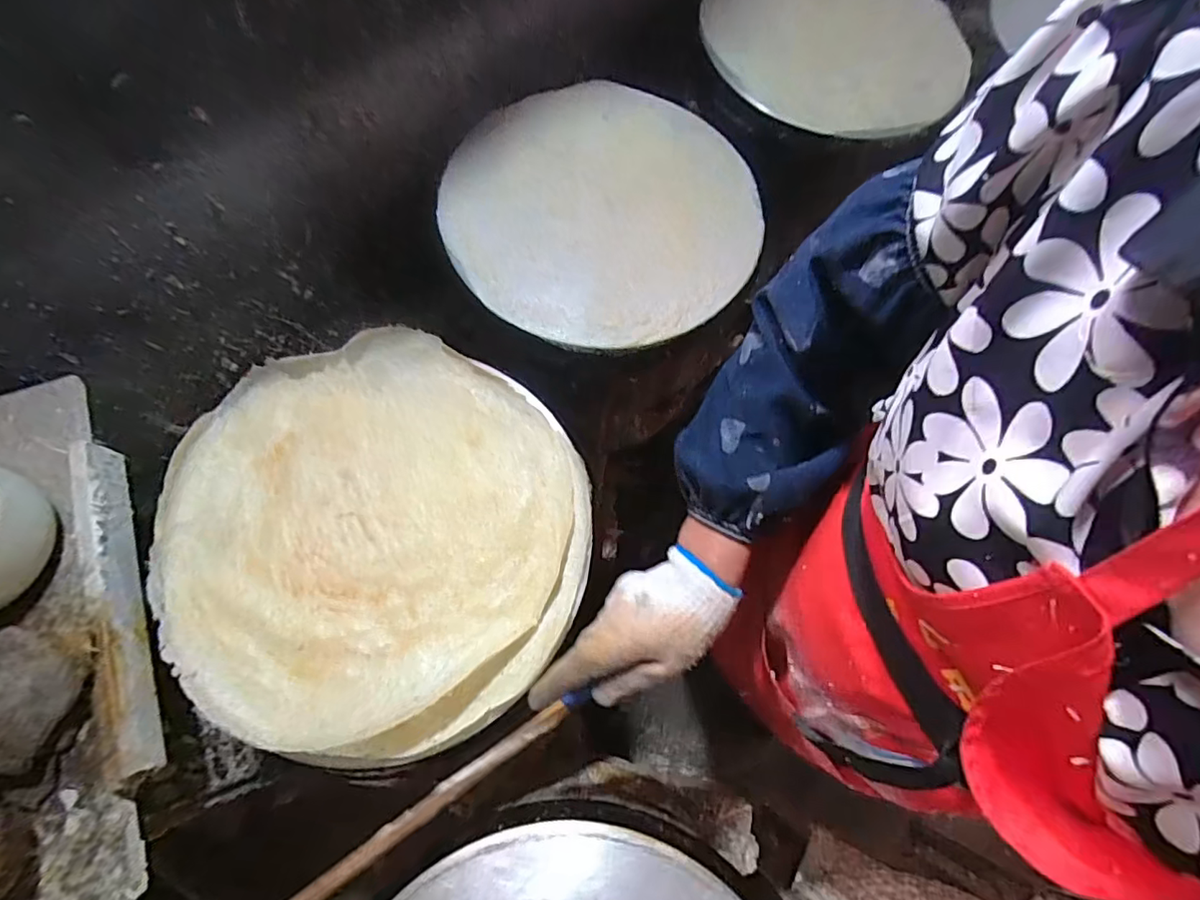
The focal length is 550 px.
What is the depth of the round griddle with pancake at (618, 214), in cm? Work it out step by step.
Edge pixels: (435, 214), (764, 216)
Actual size ≈ 40.7 cm
Size in the image = √((764 − 435)² + (216 − 214)²) = 329 px
Distance from the camera = focal length × actual size / size in the image = 550 × 40.7 / 329 = 68.0 cm
